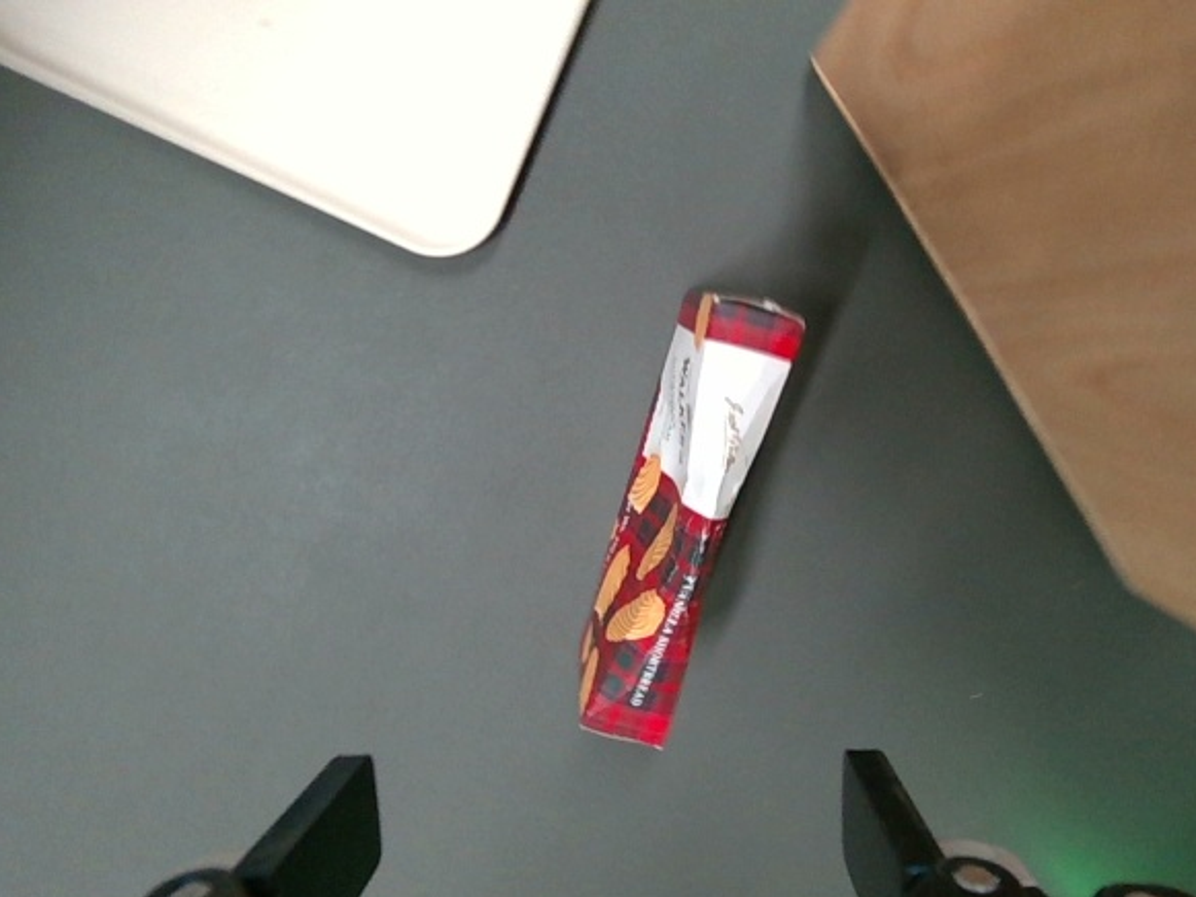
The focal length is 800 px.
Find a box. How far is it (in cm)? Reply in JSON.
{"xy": [690, 515], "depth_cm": 34.9}
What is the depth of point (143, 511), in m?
0.436
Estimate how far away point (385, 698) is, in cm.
47.5
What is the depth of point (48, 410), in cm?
42.0
